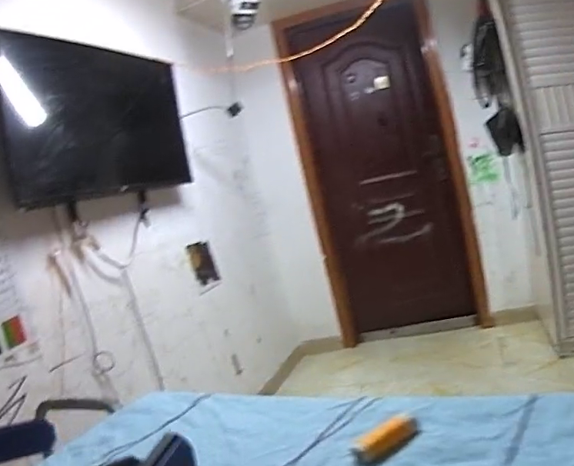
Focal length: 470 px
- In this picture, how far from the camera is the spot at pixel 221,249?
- Approx. 231.1 cm
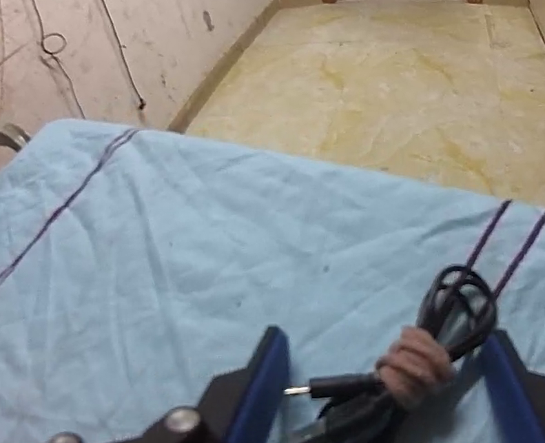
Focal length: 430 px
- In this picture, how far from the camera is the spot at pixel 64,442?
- Approx. 7.2 cm
